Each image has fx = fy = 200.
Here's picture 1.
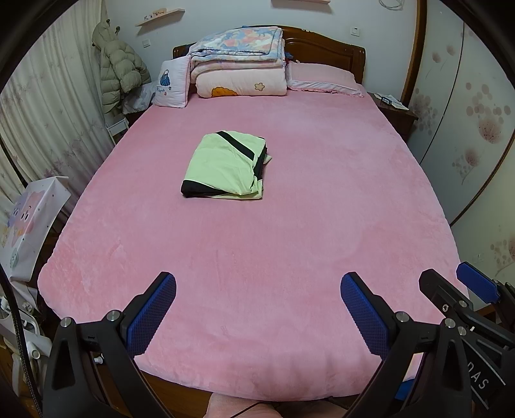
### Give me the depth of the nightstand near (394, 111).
48.0 inches

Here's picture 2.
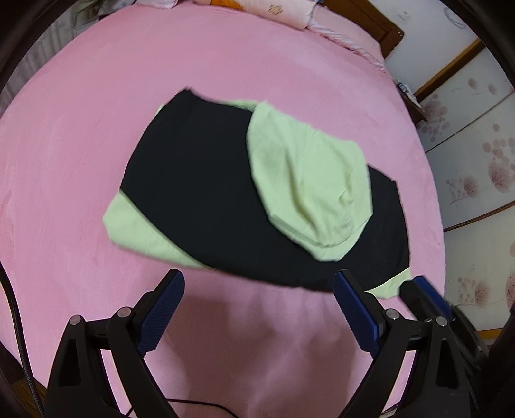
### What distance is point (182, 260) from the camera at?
8.9 inches

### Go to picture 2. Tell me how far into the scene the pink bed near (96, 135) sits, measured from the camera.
9.6 inches

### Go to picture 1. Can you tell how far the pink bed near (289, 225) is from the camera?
22.7 inches

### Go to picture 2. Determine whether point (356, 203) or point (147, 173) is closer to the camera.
point (147, 173)

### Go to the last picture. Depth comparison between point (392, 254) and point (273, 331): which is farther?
point (392, 254)

